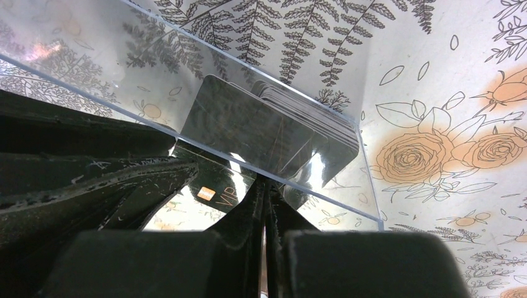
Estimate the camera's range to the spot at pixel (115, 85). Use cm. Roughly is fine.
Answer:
It's 15 centimeters away.
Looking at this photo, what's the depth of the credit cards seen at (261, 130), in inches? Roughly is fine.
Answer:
It's roughly 5 inches from the lens.
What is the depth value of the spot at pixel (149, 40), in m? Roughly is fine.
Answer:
0.13 meters or so.
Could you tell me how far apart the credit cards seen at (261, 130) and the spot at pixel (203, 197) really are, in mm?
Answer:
It's about 69 millimeters.
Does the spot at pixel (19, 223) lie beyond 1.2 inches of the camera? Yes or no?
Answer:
yes
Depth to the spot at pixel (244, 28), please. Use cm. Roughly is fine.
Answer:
I'd estimate 12 centimeters.
